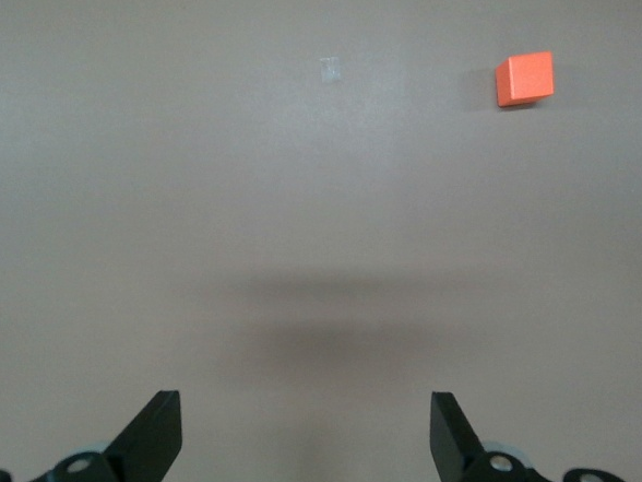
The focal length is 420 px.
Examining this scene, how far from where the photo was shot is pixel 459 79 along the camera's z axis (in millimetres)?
529

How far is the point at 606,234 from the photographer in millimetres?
541

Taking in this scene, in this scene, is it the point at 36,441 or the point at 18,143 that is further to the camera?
the point at 36,441

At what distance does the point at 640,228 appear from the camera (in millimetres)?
536

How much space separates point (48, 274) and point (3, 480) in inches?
23.49

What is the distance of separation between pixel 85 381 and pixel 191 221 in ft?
0.96

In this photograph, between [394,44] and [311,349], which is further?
[311,349]

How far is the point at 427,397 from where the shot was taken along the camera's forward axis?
59.1 centimetres

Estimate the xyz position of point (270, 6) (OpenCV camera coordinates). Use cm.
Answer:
(-6.4, -29.7, 53.5)

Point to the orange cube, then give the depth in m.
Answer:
(525,79), 0.481 m

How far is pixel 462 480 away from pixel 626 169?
578 mm

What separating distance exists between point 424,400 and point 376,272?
0.20m

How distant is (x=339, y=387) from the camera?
59.9 centimetres

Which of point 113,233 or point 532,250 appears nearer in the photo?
point 532,250

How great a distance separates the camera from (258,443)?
621mm

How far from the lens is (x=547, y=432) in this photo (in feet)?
1.92

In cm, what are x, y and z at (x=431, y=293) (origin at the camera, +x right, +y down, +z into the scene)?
(15.1, 7.1, 57.0)

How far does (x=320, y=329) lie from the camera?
58.9 centimetres
